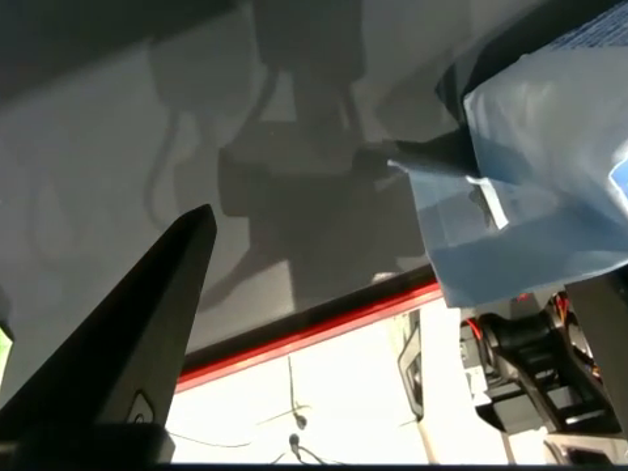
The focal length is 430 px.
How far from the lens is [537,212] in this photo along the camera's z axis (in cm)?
10.7

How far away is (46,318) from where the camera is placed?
214 mm

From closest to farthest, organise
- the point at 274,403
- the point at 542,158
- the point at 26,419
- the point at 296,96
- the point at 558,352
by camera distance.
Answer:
the point at 26,419 → the point at 542,158 → the point at 296,96 → the point at 558,352 → the point at 274,403

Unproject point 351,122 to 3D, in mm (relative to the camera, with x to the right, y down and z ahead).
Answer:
(16, -48, 183)

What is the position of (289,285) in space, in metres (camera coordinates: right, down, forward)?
(-0.011, 0.023, 0.199)

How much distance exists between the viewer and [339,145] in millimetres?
186

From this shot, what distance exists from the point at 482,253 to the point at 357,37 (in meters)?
0.11

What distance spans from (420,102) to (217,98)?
0.285 ft

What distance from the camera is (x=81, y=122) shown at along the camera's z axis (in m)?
0.20

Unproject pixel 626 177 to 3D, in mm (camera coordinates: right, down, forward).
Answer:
(57, -11, 74)

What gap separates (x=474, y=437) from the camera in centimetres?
97.3

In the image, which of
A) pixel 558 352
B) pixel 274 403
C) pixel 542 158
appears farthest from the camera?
pixel 274 403

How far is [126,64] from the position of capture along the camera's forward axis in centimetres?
19.2

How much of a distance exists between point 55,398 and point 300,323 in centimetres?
13.7

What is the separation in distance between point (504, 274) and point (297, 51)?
13.2cm

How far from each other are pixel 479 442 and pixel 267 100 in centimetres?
104.5

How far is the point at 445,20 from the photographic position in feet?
0.56

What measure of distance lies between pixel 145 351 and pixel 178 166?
0.12m

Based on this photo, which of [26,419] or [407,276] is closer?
[26,419]

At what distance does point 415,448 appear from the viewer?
124.9 centimetres

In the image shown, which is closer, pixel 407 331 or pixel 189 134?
pixel 189 134

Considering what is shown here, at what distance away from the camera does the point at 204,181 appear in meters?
0.20

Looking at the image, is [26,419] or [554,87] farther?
[554,87]
